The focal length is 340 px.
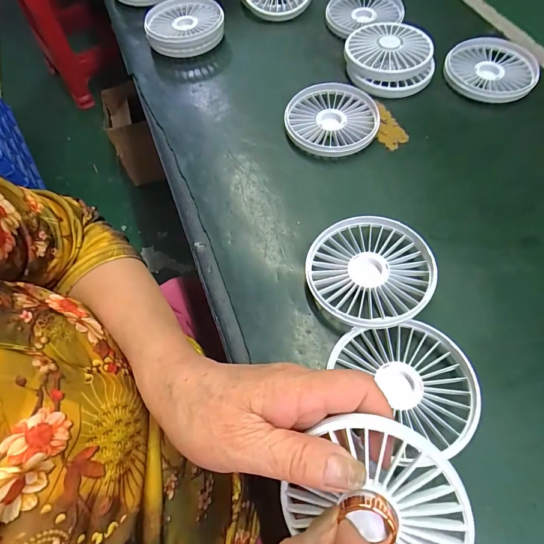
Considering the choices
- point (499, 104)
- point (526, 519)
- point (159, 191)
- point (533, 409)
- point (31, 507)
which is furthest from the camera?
point (159, 191)

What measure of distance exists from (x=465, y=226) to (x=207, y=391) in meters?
0.244

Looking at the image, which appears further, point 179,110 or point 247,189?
point 179,110

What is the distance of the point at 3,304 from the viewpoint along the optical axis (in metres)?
0.167

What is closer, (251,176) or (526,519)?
(526,519)

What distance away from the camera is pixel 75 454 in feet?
0.554

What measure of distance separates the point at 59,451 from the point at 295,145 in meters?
0.290

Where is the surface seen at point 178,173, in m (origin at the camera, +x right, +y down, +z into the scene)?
(-0.088, -0.092, 0.318)

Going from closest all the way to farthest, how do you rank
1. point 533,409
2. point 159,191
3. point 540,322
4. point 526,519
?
1. point 526,519
2. point 533,409
3. point 540,322
4. point 159,191

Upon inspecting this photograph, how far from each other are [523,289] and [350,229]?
13.6cm

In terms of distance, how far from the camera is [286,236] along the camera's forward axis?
0.284 metres

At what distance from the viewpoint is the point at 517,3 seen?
756mm

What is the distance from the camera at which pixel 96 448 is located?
0.587 feet

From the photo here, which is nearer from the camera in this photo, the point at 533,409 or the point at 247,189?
the point at 533,409

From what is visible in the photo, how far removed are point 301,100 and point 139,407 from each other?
315 millimetres

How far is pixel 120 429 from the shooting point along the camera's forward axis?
0.193 meters

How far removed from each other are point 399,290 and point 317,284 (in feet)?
0.189

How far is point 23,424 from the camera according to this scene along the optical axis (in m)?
0.155

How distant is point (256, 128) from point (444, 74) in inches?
8.37

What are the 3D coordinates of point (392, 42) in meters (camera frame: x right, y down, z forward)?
(0.127, -0.242, 0.357)

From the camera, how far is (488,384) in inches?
9.06

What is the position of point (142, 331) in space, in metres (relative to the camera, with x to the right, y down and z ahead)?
(-0.082, 0.038, 0.214)

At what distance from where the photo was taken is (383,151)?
1.056 feet
